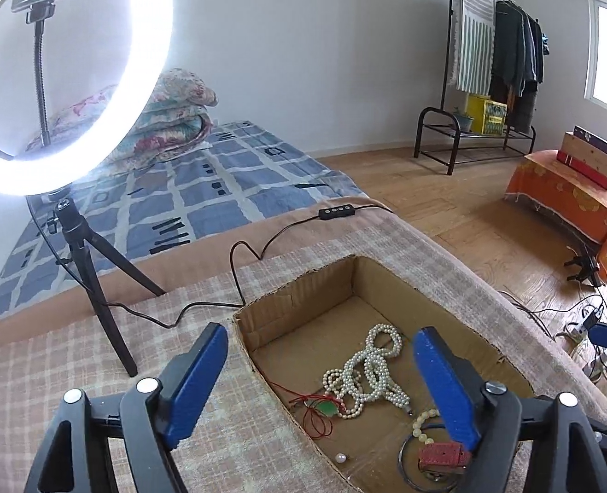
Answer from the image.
Could you tell me how far apart the surface at [236, 278] and the surface at [197, 199] really are?
=> 33.0 cm
which one closer to camera, the surface at [197, 199] or the surface at [514, 351]?
=> the surface at [514, 351]
Depth estimate for the surface at [137, 85], please.
=> 17.2 cm
Guess how far the surface at [236, 278] is from the lens.
=> 38.5 cm
Which one is less deep in the scene, the surface at [268, 78] or the surface at [181, 219]?
=> the surface at [181, 219]
the surface at [466, 287] further than 55 cm from cam
=> nope
In three-dimensional space, how far apart are the surface at [466, 287] and the surface at [137, 85]?
=> 43.8 cm
Measure the surface at [268, 78] to the surface at [514, 351], straight line.
=> 155.5 cm
